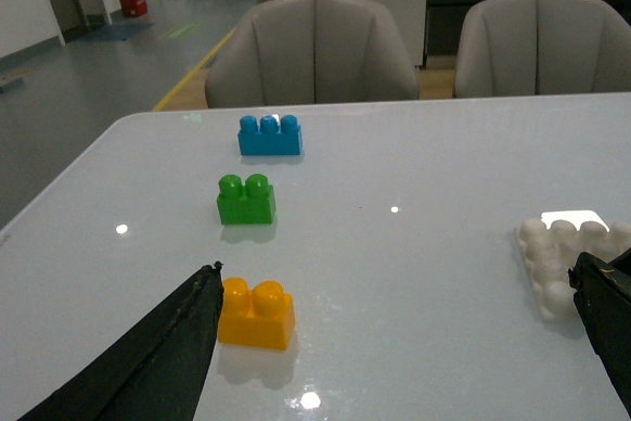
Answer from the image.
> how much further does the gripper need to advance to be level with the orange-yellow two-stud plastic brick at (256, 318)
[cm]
17 centimetres in the pointing direction.
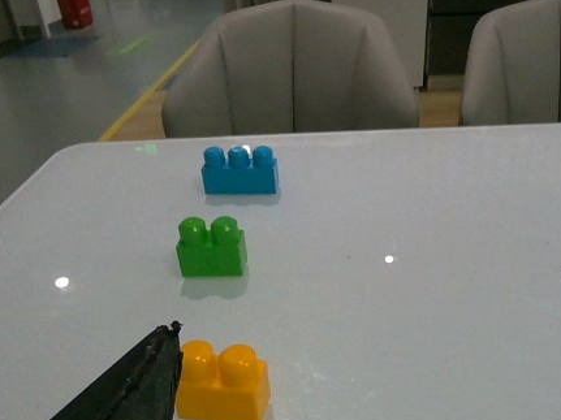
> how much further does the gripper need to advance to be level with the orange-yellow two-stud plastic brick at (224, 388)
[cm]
18 centimetres in the pointing direction.
